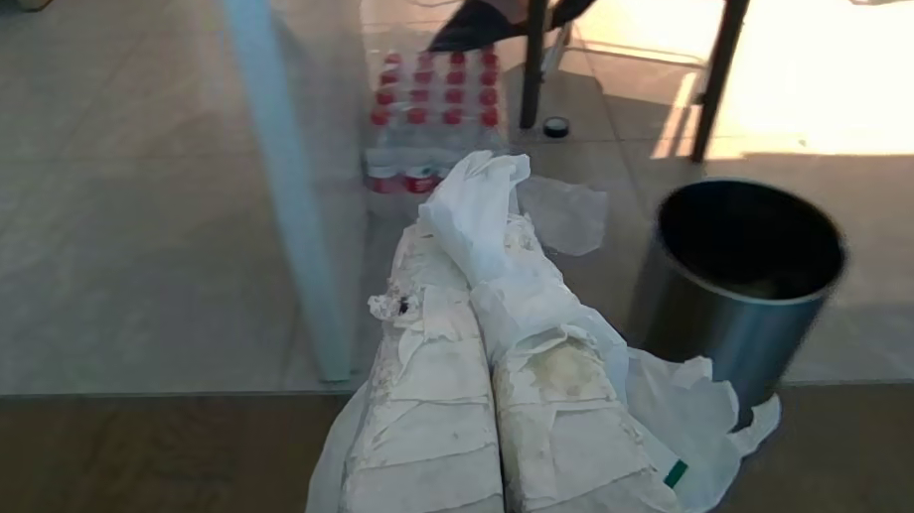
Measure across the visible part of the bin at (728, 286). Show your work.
Real size ≈ 18.0 cm
Endpoints: (651, 241), (806, 332)
Apparent size = √((806 − 651)² + (332 − 241)²) = 180 px
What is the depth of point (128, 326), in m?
1.046
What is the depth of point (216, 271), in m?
1.129
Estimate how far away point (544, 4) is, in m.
1.206
